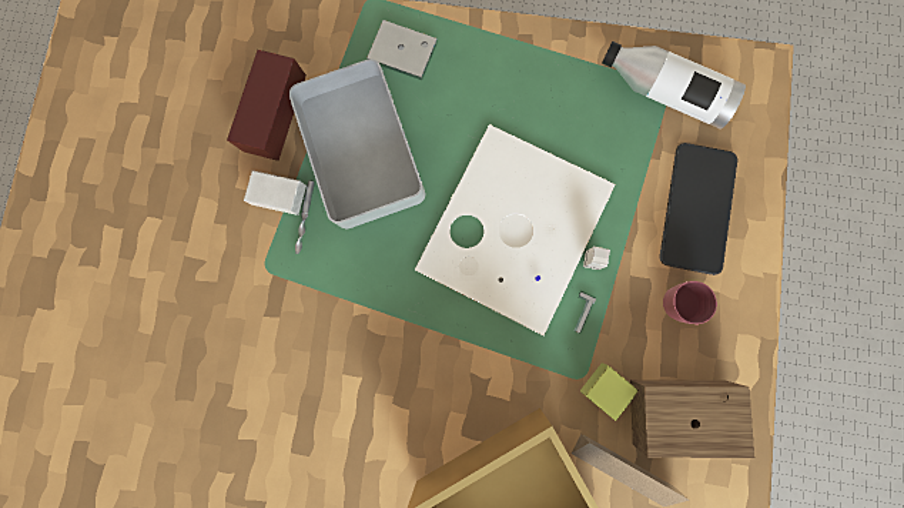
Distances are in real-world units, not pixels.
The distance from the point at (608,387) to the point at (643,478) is 102mm.
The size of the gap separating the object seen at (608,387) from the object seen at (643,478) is 34mm.
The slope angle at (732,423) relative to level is 0 deg.
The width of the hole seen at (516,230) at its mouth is 43mm.
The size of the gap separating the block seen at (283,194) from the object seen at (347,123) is 22mm.
